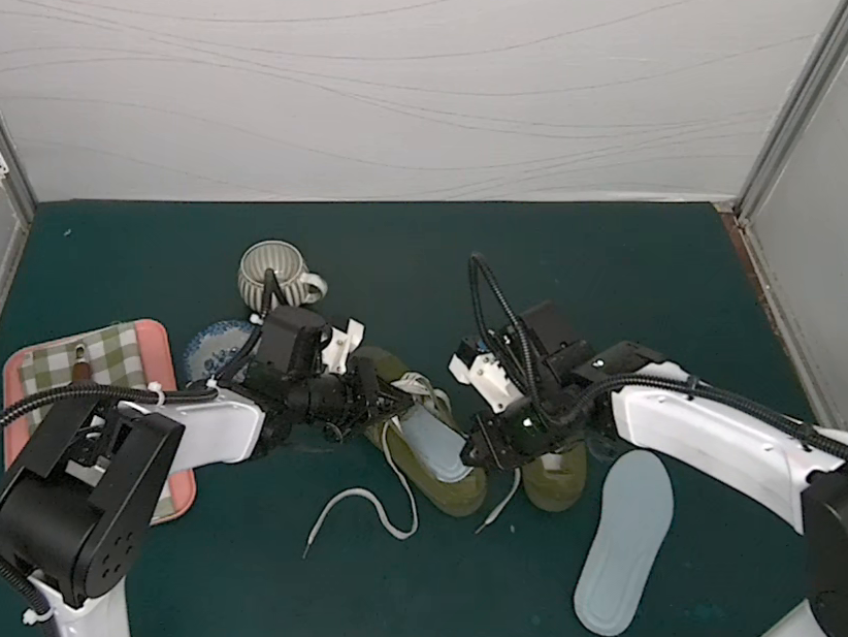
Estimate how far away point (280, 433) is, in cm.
75.6
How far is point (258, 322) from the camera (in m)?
0.782
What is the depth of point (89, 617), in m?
0.537
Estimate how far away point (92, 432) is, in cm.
56.0
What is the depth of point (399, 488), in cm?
91.7
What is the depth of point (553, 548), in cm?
87.4
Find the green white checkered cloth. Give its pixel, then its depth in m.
(116, 357), 1.037 m
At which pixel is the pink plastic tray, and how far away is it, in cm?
(156, 341), 106.3 cm
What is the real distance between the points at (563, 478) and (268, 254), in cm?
51.8
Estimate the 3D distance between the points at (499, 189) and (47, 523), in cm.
89.9
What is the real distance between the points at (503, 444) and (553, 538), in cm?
18.8
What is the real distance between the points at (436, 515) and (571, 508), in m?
0.160
